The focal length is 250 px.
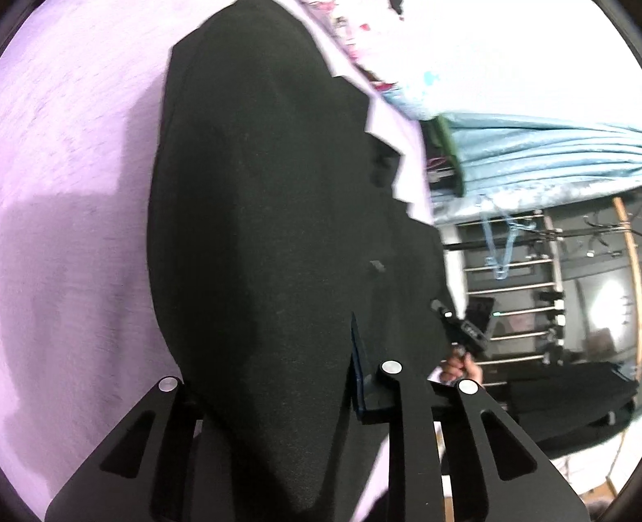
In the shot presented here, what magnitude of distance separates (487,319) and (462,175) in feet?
2.516

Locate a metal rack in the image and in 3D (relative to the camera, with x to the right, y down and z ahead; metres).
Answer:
(518, 289), at (1.077, 0.156, 1.046)

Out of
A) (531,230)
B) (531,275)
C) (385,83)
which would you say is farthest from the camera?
(531,275)

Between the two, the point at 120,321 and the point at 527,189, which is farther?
the point at 527,189

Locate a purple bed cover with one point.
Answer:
(76, 116)

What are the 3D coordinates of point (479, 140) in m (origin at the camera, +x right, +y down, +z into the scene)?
(0.858, -0.647, 1.046)

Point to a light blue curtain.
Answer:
(547, 153)

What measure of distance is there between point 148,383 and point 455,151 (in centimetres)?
110.2

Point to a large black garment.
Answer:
[273, 223]

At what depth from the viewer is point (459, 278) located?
45.55 inches

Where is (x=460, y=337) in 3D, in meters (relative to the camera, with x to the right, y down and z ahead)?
(0.264, 0.145, 0.406)

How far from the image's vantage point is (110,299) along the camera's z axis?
0.100m

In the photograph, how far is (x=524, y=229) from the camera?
73.5 cm

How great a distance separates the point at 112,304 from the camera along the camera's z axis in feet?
0.330

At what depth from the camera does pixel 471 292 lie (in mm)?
1173

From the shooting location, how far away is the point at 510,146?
0.935 m

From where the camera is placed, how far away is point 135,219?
0.118 m

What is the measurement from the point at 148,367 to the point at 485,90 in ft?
4.963

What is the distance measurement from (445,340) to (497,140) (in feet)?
3.962

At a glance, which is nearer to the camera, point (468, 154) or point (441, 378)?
point (441, 378)

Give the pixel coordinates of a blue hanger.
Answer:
[502,248]

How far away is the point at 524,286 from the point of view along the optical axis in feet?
3.366
